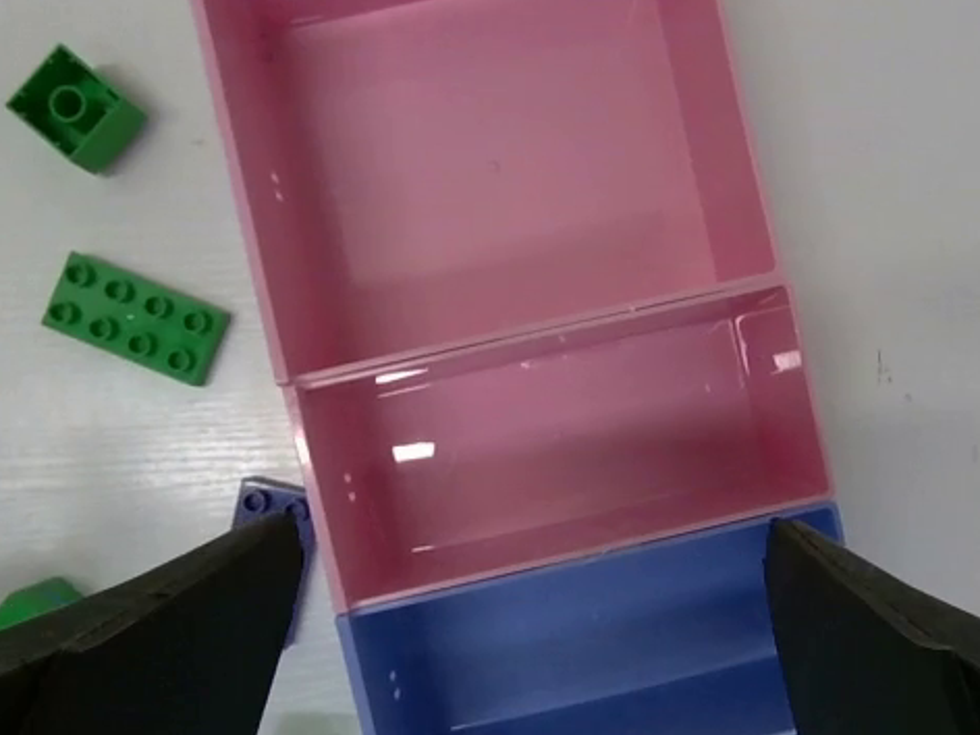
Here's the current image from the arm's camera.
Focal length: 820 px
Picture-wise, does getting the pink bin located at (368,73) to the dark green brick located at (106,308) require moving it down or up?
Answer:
down
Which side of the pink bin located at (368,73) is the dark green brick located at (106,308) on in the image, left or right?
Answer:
left
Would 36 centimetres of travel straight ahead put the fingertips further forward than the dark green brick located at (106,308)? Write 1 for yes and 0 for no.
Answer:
1
